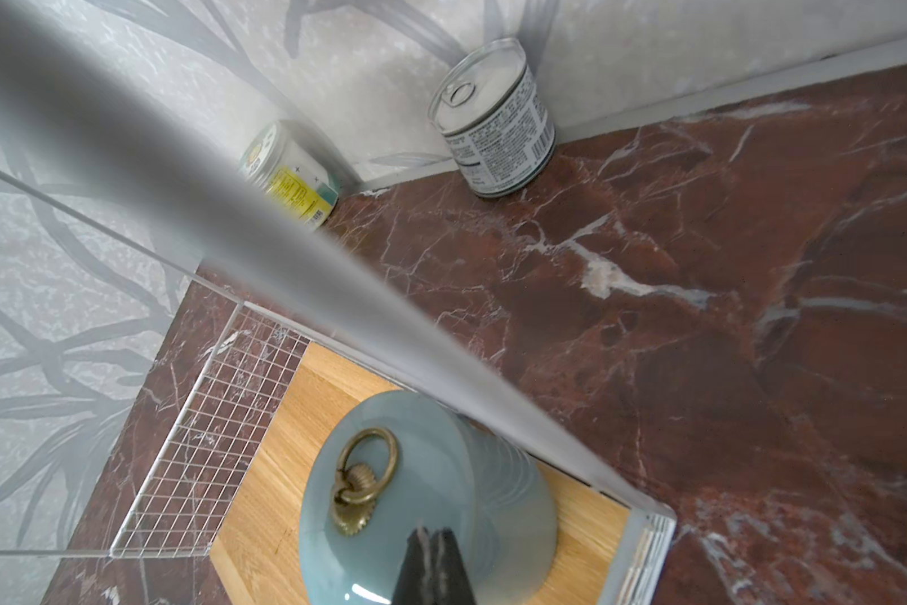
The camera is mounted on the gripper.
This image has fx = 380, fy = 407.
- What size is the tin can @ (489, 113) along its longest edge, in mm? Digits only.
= 94
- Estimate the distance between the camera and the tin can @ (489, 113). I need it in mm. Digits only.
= 239
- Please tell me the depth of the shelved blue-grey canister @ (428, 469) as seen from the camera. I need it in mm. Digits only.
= 128
